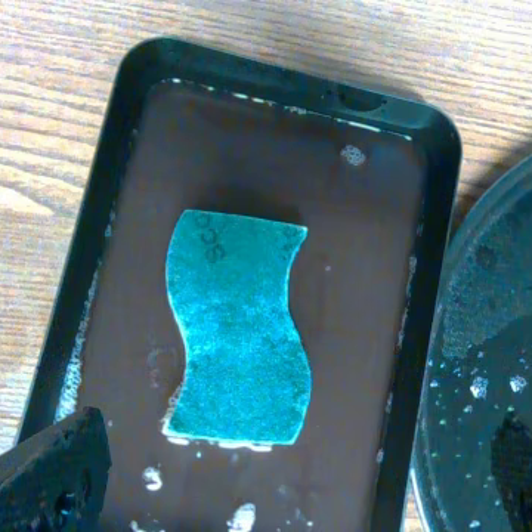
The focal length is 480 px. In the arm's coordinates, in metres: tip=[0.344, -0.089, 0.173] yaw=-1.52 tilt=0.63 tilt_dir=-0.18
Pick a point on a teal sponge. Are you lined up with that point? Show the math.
Teal sponge: pixel (241, 328)
Where the gripper would land if lowered vertically: (254, 378)
Gap right in the image: about -0.007 m
Gap up in the image: about 0.024 m
Image right, in the arm's axes = (cos(yaw), sin(yaw)) = (cos(-1.52), sin(-1.52)) = (0.051, -0.999)
Image up, in the arm's axes = (-sin(yaw), cos(yaw)) = (0.999, 0.051)
Move = gap right * image right + gap up * image up = -0.007 * (0.051, -0.999) + 0.024 * (0.999, 0.051) = (0.024, 0.008) m
New position = tip + move = (0.344, -0.089) + (0.024, 0.008) = (0.368, -0.081) m
Length of the move = sqrt(0.024^2 + 0.008^2) = 0.025 m
Lined up (within 0.02 m)? 0.025 >= 0.02, so no
